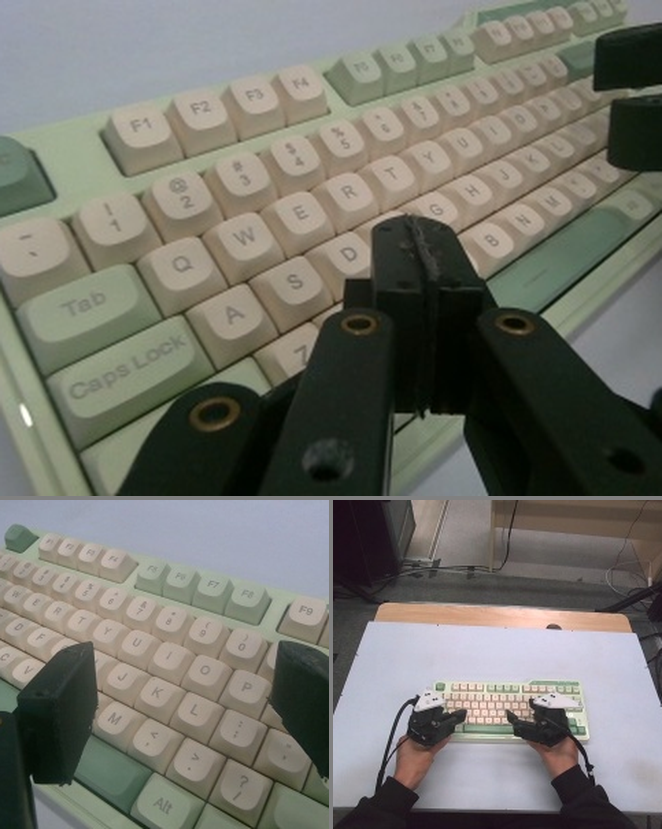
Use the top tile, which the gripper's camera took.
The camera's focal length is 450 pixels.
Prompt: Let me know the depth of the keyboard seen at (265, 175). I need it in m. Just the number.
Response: 0.139

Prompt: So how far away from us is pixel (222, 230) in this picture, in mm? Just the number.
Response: 128

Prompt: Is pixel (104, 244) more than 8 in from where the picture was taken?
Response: no

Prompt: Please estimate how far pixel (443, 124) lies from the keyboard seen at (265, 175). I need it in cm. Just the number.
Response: 8.0

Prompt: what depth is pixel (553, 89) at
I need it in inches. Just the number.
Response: 8.3

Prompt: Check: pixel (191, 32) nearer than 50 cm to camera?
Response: yes

